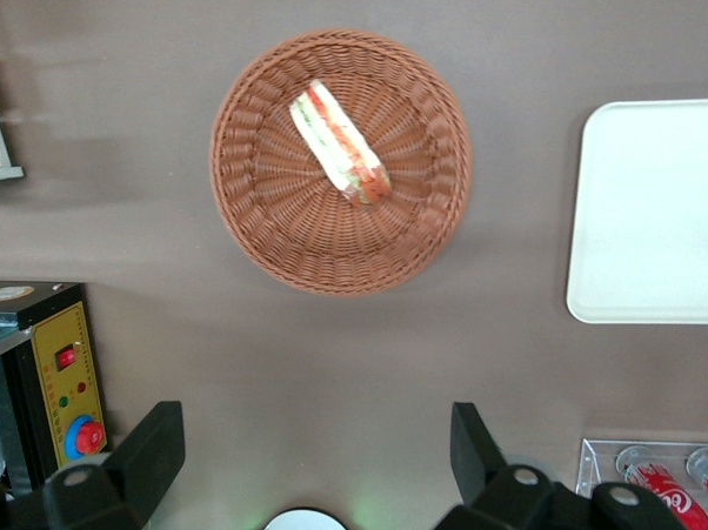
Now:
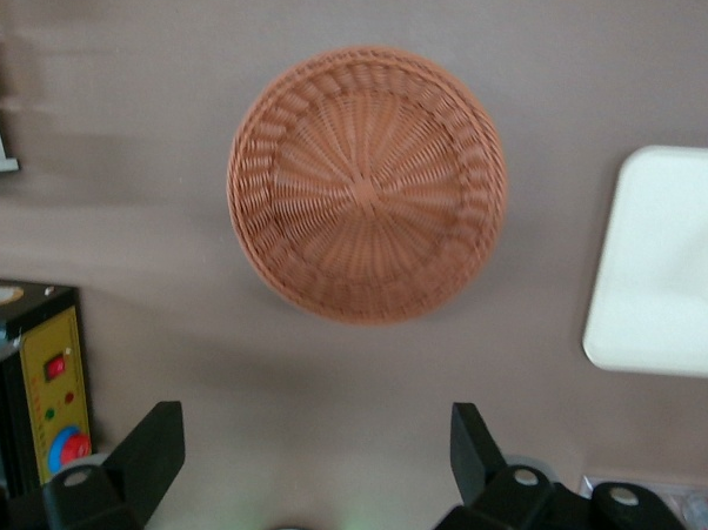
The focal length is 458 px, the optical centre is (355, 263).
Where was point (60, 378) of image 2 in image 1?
[72, 368]
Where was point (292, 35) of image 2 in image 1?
[260, 29]
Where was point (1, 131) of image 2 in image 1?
[6, 141]
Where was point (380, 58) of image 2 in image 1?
[339, 39]
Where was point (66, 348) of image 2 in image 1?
[76, 340]
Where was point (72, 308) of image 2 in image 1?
[79, 303]
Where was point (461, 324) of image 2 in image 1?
[446, 292]
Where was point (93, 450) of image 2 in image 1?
[107, 438]
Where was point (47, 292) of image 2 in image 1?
[55, 287]
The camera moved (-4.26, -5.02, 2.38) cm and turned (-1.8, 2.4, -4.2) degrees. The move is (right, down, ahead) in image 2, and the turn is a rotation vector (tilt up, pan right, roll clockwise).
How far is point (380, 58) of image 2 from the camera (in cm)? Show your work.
In image 1: (339, 39)
Lens distortion: small
With the camera's turn undone = (339, 39) rotated by (1.8, -2.4, 4.2) degrees = (337, 19)
Disparity in x = 337 - 380 = -43 px
Pixels from centre = 337 - 355 = -18 px
Depth = (focal length * move right - pixels from centre * move ahead) / disparity = (458 * (-4.26) - (-18) * 2.38) / (-43) = (-1951.08 - (-42.84)) / (-43) = -1908.24 / (-43) = 44.4 cm
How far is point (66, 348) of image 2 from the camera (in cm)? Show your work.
In image 1: (76, 340)
Lens distortion: small
With the camera's turn undone = (76, 340) rotated by (1.8, -2.4, 4.2) degrees = (46, 305)
Disparity in y = 305 - 348 = -43 px
Pixels from centre = 305 - 263 = 42 px
Depth = (focal length * move down - pixels from centre * move ahead) / disparity = (458 * (-5.02) - 42 * 2.38) / (-43) = (-2299.16 - 99.96) / (-43) = -2399.12 / (-43) = 55.8 cm
